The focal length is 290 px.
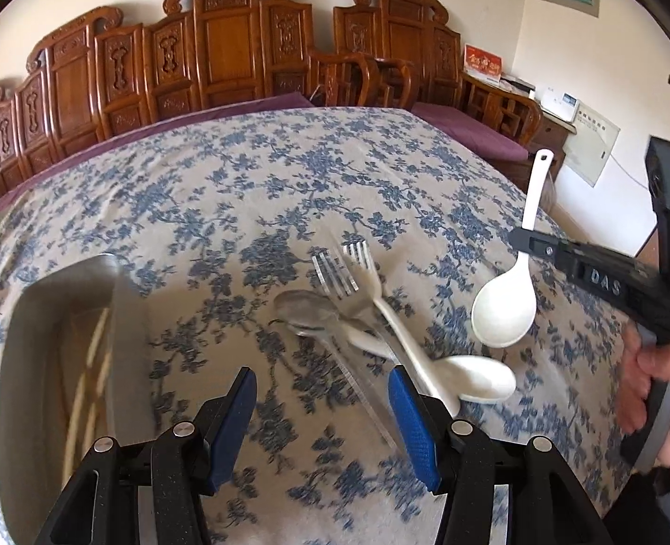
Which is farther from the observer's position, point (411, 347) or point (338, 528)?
point (411, 347)

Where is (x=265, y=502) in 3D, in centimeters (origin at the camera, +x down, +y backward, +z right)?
(12.6, -11.9, -3.8)

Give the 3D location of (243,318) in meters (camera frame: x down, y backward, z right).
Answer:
(0.033, -0.202, -0.067)

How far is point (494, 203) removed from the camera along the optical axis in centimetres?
36.0

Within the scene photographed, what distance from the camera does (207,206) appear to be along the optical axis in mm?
293

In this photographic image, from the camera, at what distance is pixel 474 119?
1.116 metres

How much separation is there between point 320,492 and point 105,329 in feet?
0.666

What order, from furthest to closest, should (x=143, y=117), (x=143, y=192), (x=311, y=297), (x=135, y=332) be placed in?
(x=143, y=117)
(x=143, y=192)
(x=311, y=297)
(x=135, y=332)

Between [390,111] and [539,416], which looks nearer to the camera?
[539,416]

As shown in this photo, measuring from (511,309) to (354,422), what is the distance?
0.146 m

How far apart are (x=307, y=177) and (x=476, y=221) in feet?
0.699

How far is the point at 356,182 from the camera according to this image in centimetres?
34.6

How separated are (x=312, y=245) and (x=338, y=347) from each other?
0.104 m

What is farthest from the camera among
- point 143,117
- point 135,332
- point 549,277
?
point 143,117

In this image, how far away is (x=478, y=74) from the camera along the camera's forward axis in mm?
1197

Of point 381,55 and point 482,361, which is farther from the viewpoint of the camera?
point 381,55

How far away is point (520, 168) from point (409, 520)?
124.5cm

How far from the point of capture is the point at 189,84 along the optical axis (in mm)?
881

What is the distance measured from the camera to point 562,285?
263mm

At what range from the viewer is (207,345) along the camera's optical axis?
0.184m

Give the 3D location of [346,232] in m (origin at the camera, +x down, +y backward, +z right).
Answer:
(-0.039, -0.277, 0.011)

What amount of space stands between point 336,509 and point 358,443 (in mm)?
43

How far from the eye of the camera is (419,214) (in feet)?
1.025
